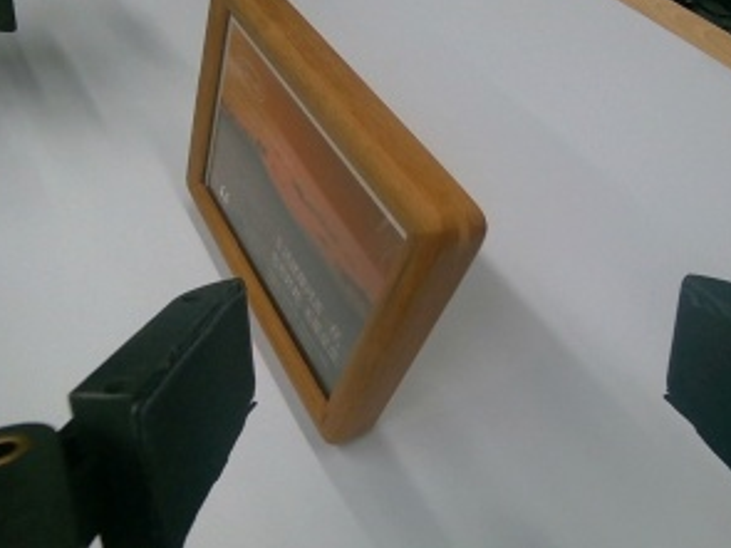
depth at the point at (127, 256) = 29.4 cm
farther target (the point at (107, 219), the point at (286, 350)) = the point at (107, 219)
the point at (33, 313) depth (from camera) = 28.0 cm
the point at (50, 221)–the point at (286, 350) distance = 16.9 cm
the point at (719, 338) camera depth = 7.7 cm
